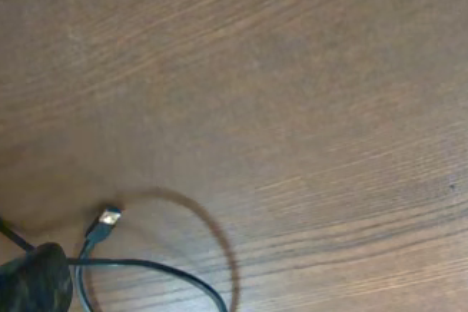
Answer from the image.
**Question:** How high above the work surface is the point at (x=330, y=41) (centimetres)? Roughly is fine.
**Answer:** 0 centimeters.

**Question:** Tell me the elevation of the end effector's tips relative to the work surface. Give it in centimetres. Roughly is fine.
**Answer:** 21 centimeters.

